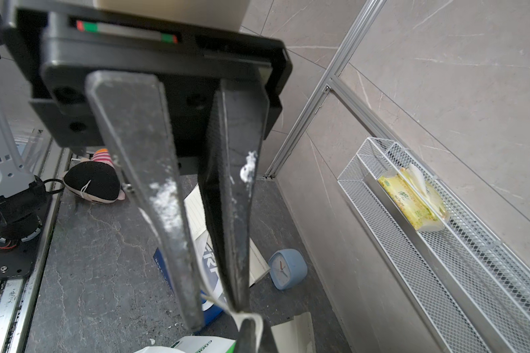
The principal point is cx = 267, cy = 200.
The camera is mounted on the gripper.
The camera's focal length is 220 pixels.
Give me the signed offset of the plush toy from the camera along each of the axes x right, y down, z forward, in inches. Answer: (-15.1, -1.9, 20.2)
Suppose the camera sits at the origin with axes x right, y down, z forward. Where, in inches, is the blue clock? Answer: (3.0, 6.1, 23.8)
